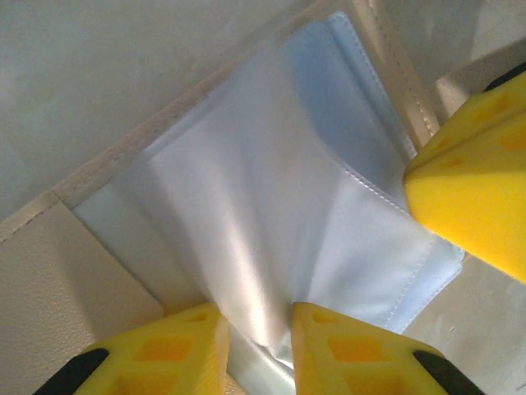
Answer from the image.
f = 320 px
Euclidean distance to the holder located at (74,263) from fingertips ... 52 millimeters.
